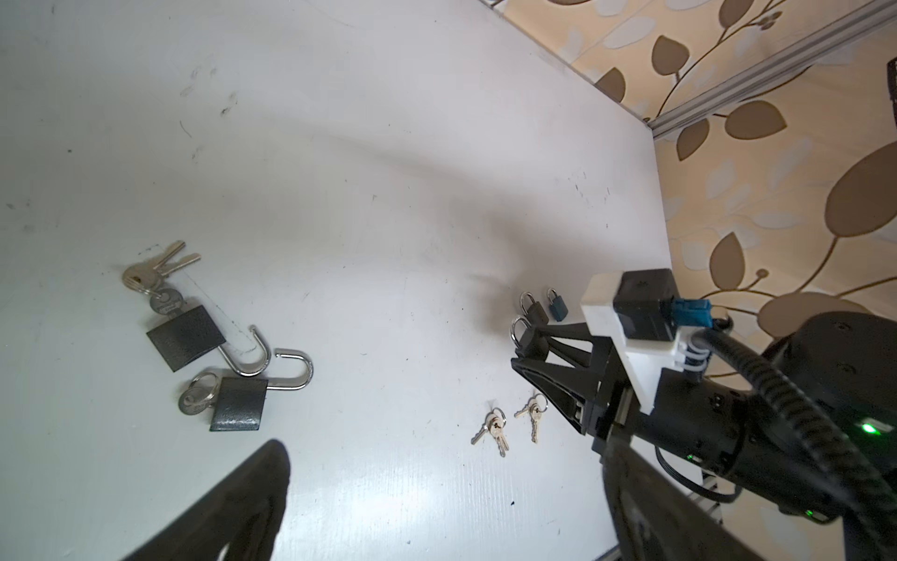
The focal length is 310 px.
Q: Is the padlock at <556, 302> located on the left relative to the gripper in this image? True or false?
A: False.
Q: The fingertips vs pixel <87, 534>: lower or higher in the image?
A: Higher.
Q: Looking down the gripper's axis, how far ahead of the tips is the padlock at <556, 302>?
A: 30.1 centimetres.
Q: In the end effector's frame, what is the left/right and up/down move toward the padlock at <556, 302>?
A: Right by 15.0 centimetres / down by 12.6 centimetres.
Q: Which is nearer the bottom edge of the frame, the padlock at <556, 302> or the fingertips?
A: The fingertips.
